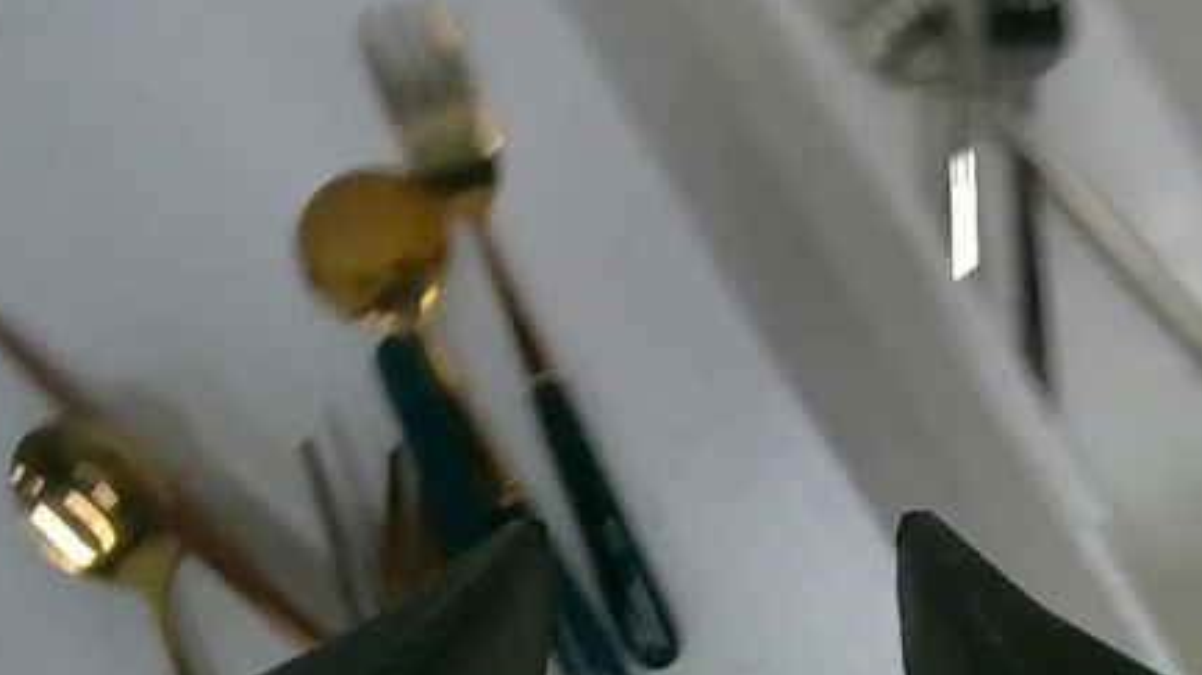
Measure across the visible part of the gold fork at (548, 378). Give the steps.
True size ~ 20.3 cm
Opposite edges: (392, 3), (667, 662)
Apparent size = sqrt((667 - 392)**2 + (662 - 3)**2) = 714 px
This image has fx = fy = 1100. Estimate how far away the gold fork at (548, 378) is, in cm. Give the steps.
Distance = focal length * true size / apparent size = 1100 * 20.3 / 714 = 31.3 cm
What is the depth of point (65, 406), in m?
0.288
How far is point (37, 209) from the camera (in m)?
0.292
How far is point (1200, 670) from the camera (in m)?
0.279
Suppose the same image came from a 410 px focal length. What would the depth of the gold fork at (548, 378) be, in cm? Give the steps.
Distance = focal length * true size / apparent size = 410 * 20.3 / 714 = 11.7 cm
